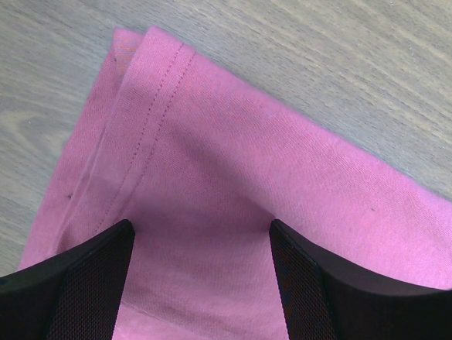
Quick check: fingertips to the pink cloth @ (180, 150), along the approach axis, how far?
The approach-axis offset between the TCP and the pink cloth @ (180, 150) is 2.5 centimeters.
